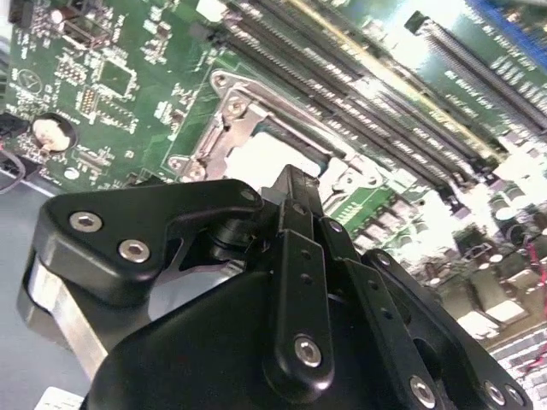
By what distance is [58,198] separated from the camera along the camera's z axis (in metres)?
0.07

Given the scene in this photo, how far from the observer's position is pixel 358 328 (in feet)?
0.28

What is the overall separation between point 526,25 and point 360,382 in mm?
149

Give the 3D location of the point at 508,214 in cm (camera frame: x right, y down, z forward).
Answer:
(12.5, 0.7, 17.8)

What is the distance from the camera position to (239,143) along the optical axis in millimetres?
175

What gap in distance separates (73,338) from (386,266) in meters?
0.10

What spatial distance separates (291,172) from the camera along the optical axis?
0.508 feet

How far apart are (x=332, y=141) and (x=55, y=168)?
170mm

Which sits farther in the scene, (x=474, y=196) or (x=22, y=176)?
(x=22, y=176)

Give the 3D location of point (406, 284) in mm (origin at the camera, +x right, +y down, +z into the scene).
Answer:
(44, 27, 112)

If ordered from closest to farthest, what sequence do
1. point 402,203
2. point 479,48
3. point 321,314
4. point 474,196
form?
1. point 321,314
2. point 479,48
3. point 474,196
4. point 402,203

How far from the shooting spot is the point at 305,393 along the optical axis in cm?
6.0

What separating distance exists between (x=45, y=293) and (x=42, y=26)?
0.15 metres

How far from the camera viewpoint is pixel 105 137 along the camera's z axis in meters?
0.19

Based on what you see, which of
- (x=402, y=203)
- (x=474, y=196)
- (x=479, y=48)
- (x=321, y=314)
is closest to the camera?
(x=321, y=314)

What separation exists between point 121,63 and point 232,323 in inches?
5.83

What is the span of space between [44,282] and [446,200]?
0.17m

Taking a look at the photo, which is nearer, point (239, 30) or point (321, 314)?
point (321, 314)

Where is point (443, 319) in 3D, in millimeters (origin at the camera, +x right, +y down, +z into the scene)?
(51, 35, 101)

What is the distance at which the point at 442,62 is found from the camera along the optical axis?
147mm

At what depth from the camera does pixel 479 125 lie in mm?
160

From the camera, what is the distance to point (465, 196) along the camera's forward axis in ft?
0.55
